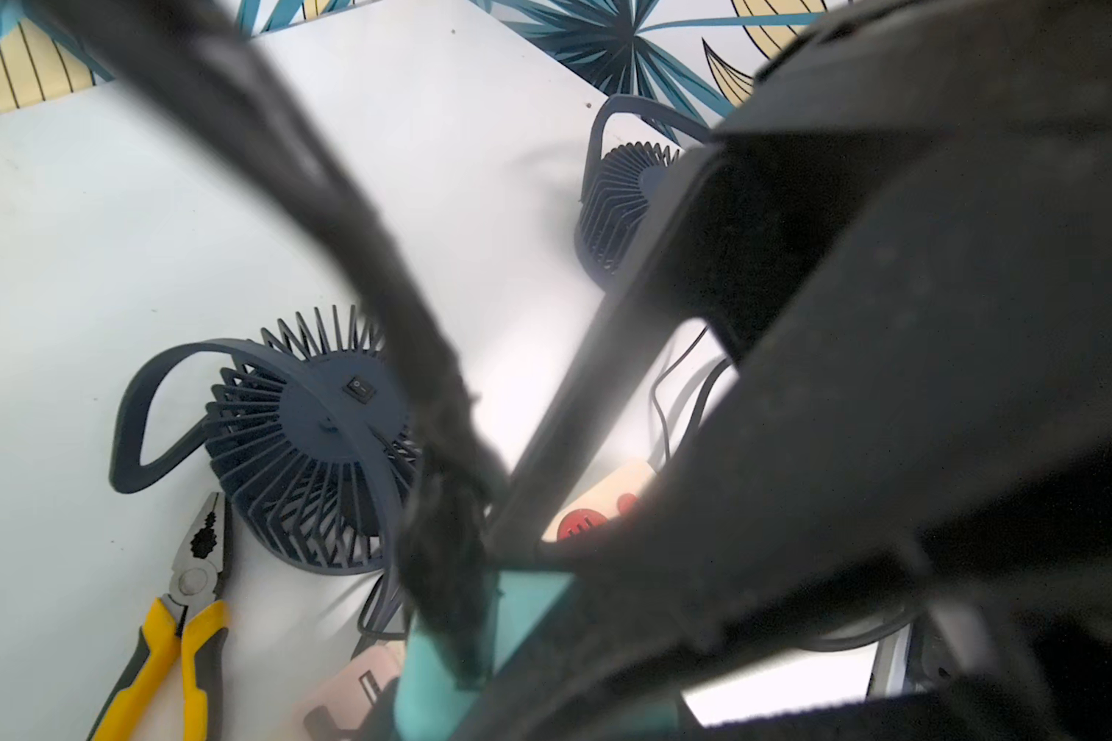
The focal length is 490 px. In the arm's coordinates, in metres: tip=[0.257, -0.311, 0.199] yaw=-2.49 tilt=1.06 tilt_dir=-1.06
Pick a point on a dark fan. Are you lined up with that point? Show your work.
Dark fan: at (284, 462)
Spot straight below the gripper: (436, 730)
Error right in the picture: about -0.085 m
Error up in the picture: about 0.098 m
Picture right, in the arm's axes = (cos(yaw), sin(yaw)) = (cos(-2.49), sin(-2.49)) = (-0.795, -0.606)
Picture up, in the arm's axes = (-sin(yaw), cos(yaw)) = (0.606, -0.795)
Move = error right * picture right + error up * picture up = -0.085 * (-0.795, -0.606) + 0.098 * (0.606, -0.795) = (0.127, -0.026) m
New position = tip + move = (0.257, -0.311) + (0.127, -0.026) = (0.384, -0.337) m
Distance to move = sqrt(0.127^2 + (-0.026)^2) = 0.130 m
Lined up (within 0.02 m)? 0.130 >= 0.02, so no
